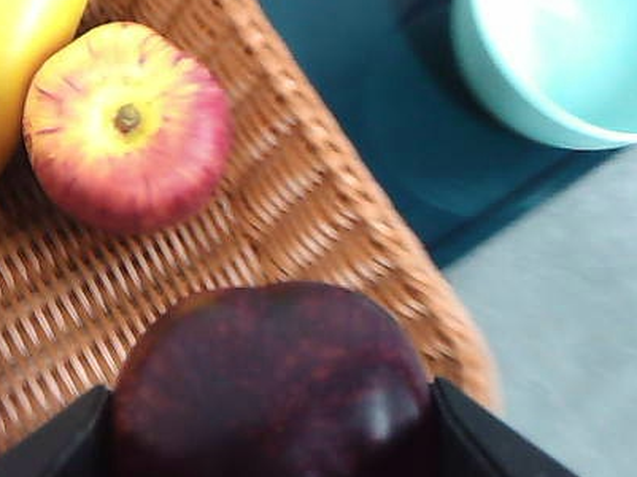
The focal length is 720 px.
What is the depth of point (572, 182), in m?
0.344
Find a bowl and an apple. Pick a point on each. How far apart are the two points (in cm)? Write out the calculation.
Bowl: at (594, 34), depth ≈ 35.4 cm
Apple: at (127, 118), depth ≈ 22.7 cm
Gap in the image plane ≈ 21.1 cm
Depth gap = 35.4 − 22.7 = 12.7 cm
Total distance = √(gap in the image plane² + depth gap²) = √(21.1² + 12.7²) = 24.6 cm
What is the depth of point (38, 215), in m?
0.278
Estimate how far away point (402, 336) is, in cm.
11.4
